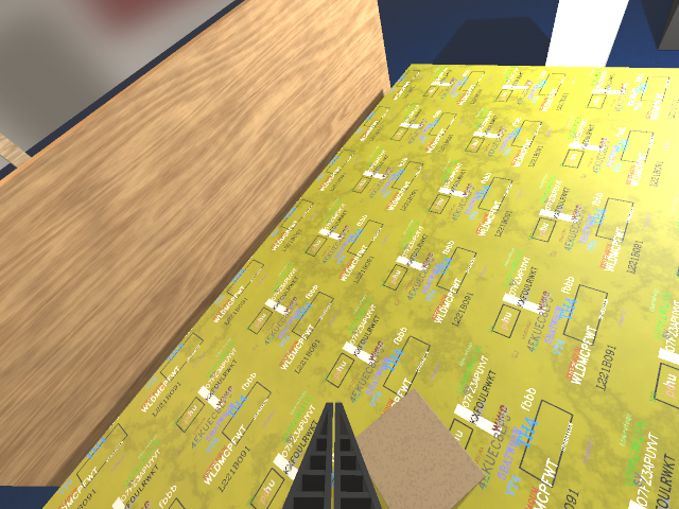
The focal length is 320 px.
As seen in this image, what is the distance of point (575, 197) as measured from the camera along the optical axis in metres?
0.522

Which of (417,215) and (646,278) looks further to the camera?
(417,215)

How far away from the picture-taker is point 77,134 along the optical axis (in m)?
0.437

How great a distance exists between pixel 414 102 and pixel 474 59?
5.180 feet

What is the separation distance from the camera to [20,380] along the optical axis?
0.473 metres

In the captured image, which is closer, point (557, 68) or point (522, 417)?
point (522, 417)

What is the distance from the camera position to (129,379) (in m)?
0.613

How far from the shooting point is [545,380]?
391mm

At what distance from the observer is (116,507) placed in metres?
0.444

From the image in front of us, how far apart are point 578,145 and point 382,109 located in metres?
0.433

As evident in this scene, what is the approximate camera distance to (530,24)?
2.036m

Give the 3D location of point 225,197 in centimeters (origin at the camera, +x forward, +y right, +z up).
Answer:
(65.6, -23.1, 11.5)

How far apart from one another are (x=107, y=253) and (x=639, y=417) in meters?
0.730

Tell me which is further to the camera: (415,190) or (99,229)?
(415,190)

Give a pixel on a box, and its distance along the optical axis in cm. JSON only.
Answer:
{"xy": [417, 458], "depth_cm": 34.9}

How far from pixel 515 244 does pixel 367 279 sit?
236 millimetres

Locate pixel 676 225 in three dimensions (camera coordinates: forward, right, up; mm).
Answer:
(453, 471, 41)

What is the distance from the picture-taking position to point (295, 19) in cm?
65.6
